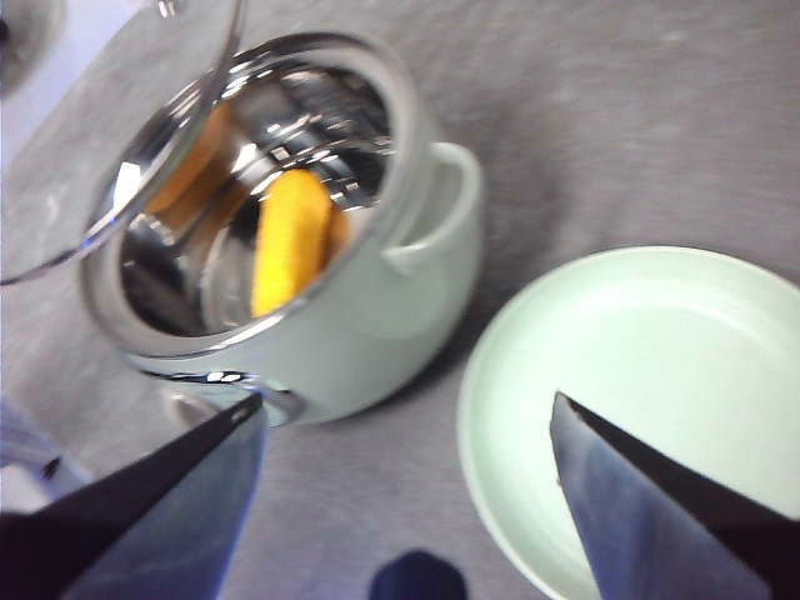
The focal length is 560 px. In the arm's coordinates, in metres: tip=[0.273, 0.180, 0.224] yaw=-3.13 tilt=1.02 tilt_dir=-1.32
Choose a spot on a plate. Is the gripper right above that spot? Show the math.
Plate: at (650, 400)
Going straight down, the gripper lands at: (546, 558)
Gap right in the picture ~ 0.067 m
Gap up in the picture ~ 0.075 m
Picture right, in the arm's axes = (cos(yaw), sin(yaw)) = (cos(-3.13), sin(-3.13)) = (-1.000, -0.012)
Picture up, in the arm's axes = (-sin(yaw), cos(yaw)) = (0.012, -1.000)
Move = gap right * picture right + gap up * picture up = 0.067 * (-1.000, -0.012) + 0.075 * (0.012, -1.000) = (-0.066, -0.076) m
Goal = tip + move = (0.273, 0.180) + (-0.066, -0.076) = (0.207, 0.104) m
Distance to move = sqrt((-0.066)**2 + (-0.076)**2) = 0.101 m
Lined up (within 0.02 m)? 0.101 >= 0.02, so no
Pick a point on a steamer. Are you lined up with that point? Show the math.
Steamer: at (363, 313)
Going straight down, the gripper lands at: (546, 558)
Gap right in the picture ~ -0.066 m
Gap up in the picture ~ 0.106 m
Picture right, in the arm's axes = (cos(yaw), sin(yaw)) = (cos(-3.13), sin(-3.13)) = (-1.000, -0.012)
Picture up, in the arm's axes = (-sin(yaw), cos(yaw)) = (0.012, -1.000)
Move = gap right * picture right + gap up * picture up = -0.066 * (-1.000, -0.012) + 0.106 * (0.012, -1.000) = (0.067, -0.105) m
Goal = tip + move = (0.273, 0.180) + (0.067, -0.105) = (0.340, 0.075) m
Distance to move = sqrt(0.067**2 + (-0.105)**2) = 0.125 m
Lined up (within 0.02 m)? 0.125 >= 0.02, so no
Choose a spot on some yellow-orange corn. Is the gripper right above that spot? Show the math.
Yellow-orange corn: at (290, 238)
Going straight down, the gripper lands at: (546, 558)
Gap right in the picture ~ -0.129 m
Gap up in the picture ~ 0.188 m
Picture right, in the arm's axes = (cos(yaw), sin(yaw)) = (cos(-3.13), sin(-3.13)) = (-1.000, -0.012)
Picture up, in the arm's axes = (-sin(yaw), cos(yaw)) = (0.012, -1.000)
Move = gap right * picture right + gap up * picture up = -0.129 * (-1.000, -0.012) + 0.188 * (0.012, -1.000) = (0.131, -0.186) m
Goal = tip + move = (0.273, 0.180) + (0.131, -0.186) = (0.404, -0.006) m
Distance to move = sqrt(0.131**2 + (-0.186)**2) = 0.228 m
Lined up (within 0.02 m)? 0.228 >= 0.02, so no
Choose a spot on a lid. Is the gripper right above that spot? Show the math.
Lid: at (119, 163)
Going straight down, the gripper lands at: (546, 558)
Gap right in the picture ~ -0.248 m
Gap up in the picture ~ 0.253 m
Picture right, in the arm's axes = (cos(yaw), sin(yaw)) = (cos(-3.13), sin(-3.13)) = (-1.000, -0.012)
Picture up, in the arm's axes = (-sin(yaw), cos(yaw)) = (0.012, -1.000)
Move = gap right * picture right + gap up * picture up = -0.248 * (-1.000, -0.012) + 0.253 * (0.012, -1.000) = (0.251, -0.250) m
Goal = tip + move = (0.273, 0.180) + (0.251, -0.250) = (0.524, -0.070) m
Distance to move = sqrt(0.251**2 + (-0.250)**2) = 0.354 m
Lined up (within 0.02 m)? 0.354 >= 0.02, so no
